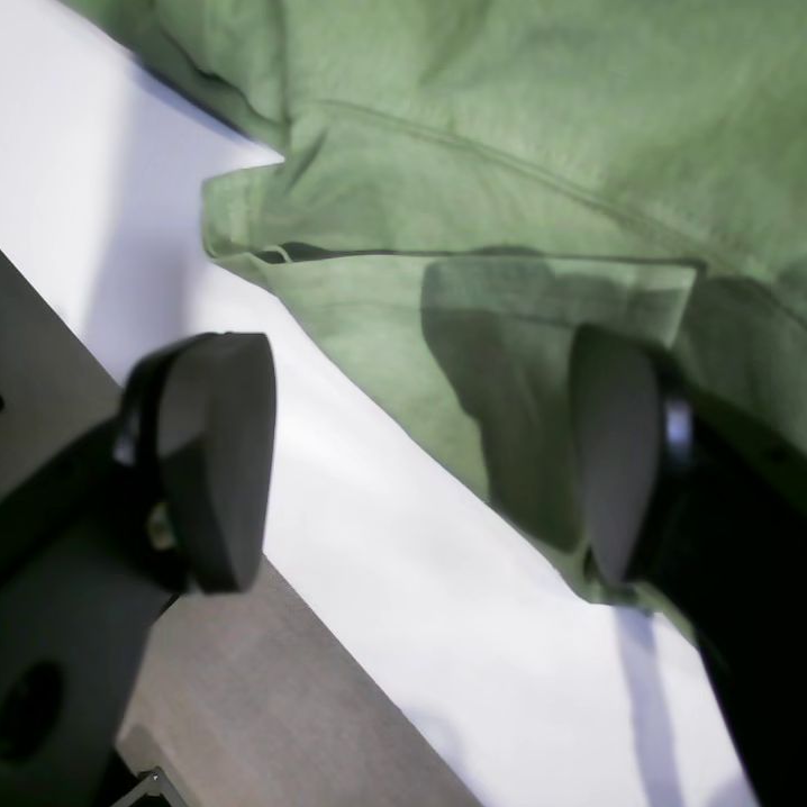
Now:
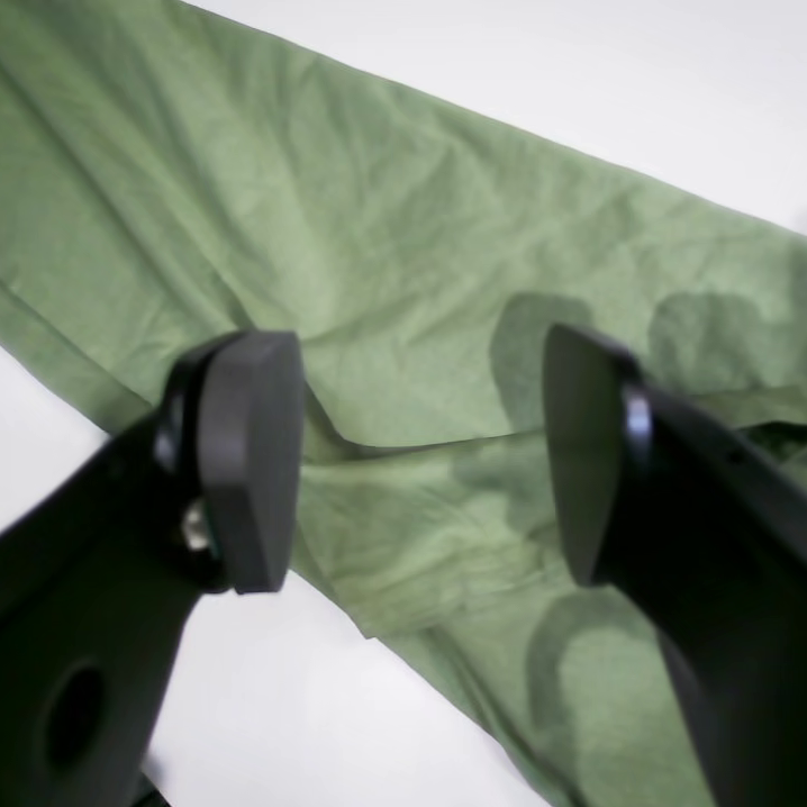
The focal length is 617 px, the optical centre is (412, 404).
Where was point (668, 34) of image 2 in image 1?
out of view
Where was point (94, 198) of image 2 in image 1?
out of view
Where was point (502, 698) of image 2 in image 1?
hidden
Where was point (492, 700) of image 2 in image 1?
hidden
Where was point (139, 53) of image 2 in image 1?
out of view
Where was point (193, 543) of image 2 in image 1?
on the gripper
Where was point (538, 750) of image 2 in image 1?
hidden
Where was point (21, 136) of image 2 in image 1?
out of view
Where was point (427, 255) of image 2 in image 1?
out of view
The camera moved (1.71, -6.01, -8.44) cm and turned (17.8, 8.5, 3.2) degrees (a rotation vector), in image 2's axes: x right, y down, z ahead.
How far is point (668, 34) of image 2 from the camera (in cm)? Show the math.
Same point in image 1: out of view, so can't triangulate
Depth ≈ 22.7 cm
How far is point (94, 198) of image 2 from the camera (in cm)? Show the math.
Same point in image 1: out of view, so can't triangulate
Depth ≈ 31.2 cm
